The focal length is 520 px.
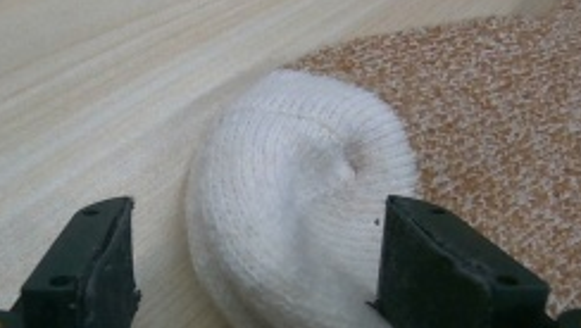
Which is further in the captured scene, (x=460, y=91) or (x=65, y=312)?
(x=460, y=91)

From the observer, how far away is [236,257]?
0.119 meters

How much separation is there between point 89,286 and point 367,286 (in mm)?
62

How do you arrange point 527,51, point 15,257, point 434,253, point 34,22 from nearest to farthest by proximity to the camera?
point 434,253, point 15,257, point 34,22, point 527,51

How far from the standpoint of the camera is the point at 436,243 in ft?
0.278

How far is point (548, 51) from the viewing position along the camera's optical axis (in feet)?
0.664

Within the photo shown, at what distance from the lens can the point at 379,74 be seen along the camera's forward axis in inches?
6.74

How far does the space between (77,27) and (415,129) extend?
10.4cm

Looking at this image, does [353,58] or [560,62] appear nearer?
[353,58]

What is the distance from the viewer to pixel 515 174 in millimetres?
170

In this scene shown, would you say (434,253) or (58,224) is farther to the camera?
(58,224)

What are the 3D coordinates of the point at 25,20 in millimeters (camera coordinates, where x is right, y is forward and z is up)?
(-75, 139, 41)

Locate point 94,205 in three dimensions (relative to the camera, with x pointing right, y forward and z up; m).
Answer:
(-0.036, 0.091, -0.008)

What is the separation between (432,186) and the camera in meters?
0.150

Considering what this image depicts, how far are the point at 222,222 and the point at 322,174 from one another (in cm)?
3.2

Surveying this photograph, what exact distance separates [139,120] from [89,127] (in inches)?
0.55

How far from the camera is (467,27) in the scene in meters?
0.193

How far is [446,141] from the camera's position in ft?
0.543

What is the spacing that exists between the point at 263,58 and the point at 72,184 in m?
0.075

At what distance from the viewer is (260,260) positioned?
0.119 meters

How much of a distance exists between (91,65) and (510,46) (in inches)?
5.65

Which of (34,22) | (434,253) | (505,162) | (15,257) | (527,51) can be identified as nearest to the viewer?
(434,253)

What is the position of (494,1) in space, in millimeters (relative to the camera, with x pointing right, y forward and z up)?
(85, 239, 69)
